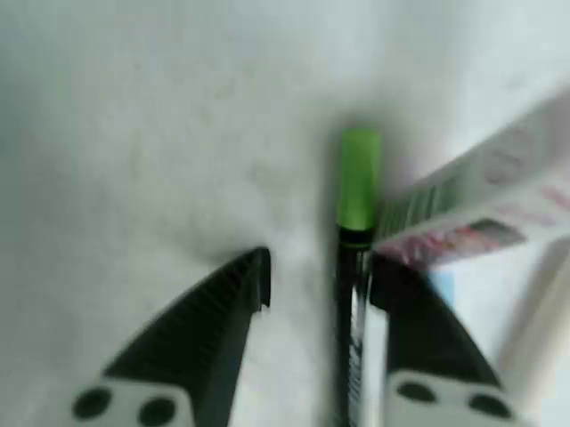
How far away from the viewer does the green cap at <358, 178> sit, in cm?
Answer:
Roughly 13 centimeters.
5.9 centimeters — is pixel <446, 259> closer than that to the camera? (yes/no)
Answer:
no
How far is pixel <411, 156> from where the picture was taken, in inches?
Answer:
It's about 5 inches away.
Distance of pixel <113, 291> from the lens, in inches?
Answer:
The depth is 6 inches.
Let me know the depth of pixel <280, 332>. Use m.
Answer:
The depth is 0.16 meters.
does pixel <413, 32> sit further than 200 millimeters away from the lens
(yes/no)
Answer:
no
